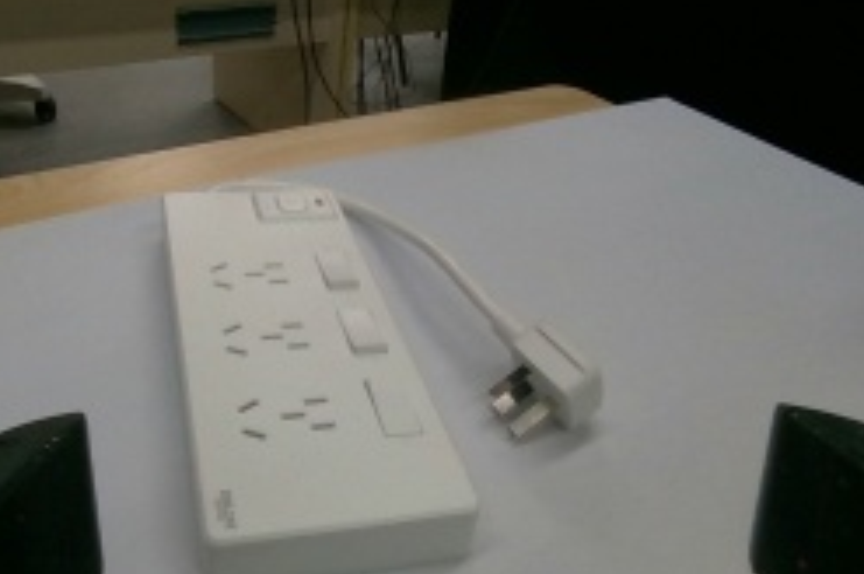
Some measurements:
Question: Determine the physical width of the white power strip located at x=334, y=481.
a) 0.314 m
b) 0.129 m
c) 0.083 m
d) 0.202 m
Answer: c

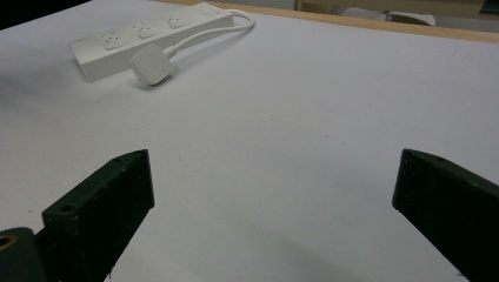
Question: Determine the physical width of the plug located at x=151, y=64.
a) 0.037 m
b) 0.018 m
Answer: a

